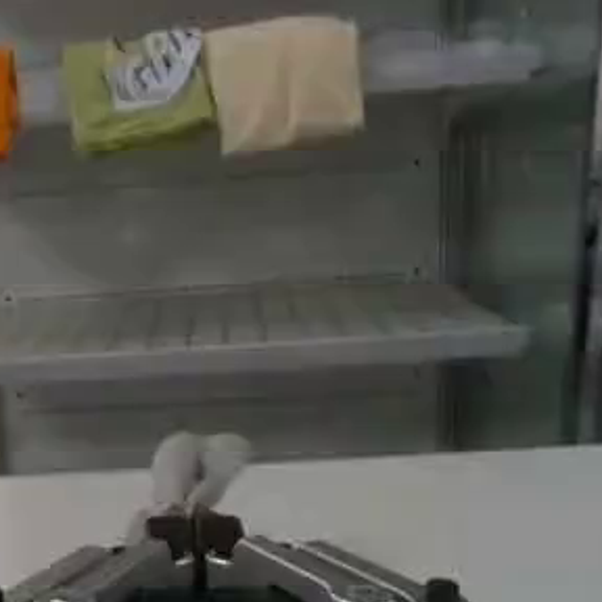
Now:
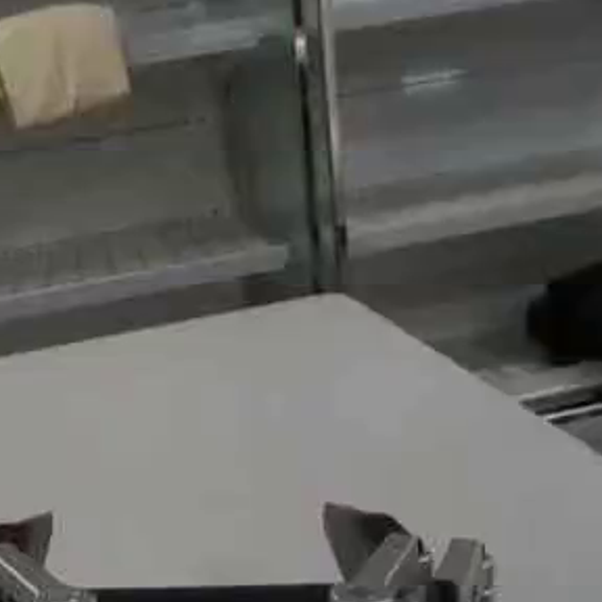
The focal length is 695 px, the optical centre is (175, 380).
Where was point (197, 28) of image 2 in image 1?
[453, 54]
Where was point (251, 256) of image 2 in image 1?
[481, 335]
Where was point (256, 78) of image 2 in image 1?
[511, 119]
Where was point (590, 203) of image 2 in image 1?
out of view
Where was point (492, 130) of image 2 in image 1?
out of view
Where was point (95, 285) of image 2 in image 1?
[285, 348]
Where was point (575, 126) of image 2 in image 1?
out of view
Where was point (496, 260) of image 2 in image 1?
out of view
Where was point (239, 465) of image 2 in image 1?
out of view
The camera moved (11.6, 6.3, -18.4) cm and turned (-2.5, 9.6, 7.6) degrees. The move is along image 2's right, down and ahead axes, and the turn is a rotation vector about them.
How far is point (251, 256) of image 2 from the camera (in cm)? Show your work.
In image 1: (481, 335)
Lens distortion: small
With the camera's turn undone = (481, 335) rotated by (2.5, -9.6, -7.6) degrees = (342, 277)
Disparity in x = 342 - 251 = 91 px
Pixels from centre = 342 - 175 = 167 px
Depth = (focal length · move right - pixels from centre · move ahead) / disparity = (695 · 11.6 - 167 · (-18.4)) / 91 = (8062 - (-3072.8)) / 91 = 11134.8 / 91 = 122.4 cm
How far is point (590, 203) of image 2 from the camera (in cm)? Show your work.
In image 1: out of view, so can't triangulate
Depth by eye ≈ 128.6 cm
